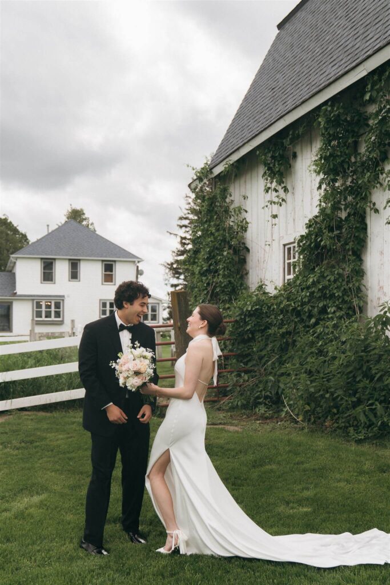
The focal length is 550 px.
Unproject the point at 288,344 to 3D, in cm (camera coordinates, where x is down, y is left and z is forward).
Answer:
(101, -180, 1057)

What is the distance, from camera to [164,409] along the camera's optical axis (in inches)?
397

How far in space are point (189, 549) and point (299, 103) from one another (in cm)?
836

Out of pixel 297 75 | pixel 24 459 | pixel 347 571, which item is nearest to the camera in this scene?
pixel 347 571

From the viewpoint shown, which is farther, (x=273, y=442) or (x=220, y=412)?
(x=220, y=412)

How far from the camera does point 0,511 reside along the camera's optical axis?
5320mm

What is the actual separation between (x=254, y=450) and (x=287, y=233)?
5.47 metres

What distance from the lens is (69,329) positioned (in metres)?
39.0

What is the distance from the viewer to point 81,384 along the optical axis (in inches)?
422

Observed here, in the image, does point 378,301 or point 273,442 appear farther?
point 378,301

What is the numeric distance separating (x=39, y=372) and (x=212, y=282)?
492cm

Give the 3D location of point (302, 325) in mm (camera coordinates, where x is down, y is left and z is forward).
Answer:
(604, -1985, 10109)

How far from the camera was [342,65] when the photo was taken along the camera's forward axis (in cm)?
966

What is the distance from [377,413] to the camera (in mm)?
7453

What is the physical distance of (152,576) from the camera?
12.6ft

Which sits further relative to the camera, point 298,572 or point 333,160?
point 333,160

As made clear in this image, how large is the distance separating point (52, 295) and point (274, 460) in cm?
3405

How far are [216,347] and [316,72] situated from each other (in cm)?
812

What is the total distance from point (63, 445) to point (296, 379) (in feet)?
13.0

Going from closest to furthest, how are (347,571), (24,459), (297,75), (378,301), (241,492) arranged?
(347,571) → (241,492) → (24,459) → (378,301) → (297,75)

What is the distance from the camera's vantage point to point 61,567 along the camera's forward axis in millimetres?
4043

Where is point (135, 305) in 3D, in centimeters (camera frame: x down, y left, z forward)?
(11, 49, 452)

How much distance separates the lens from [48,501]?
5582 mm
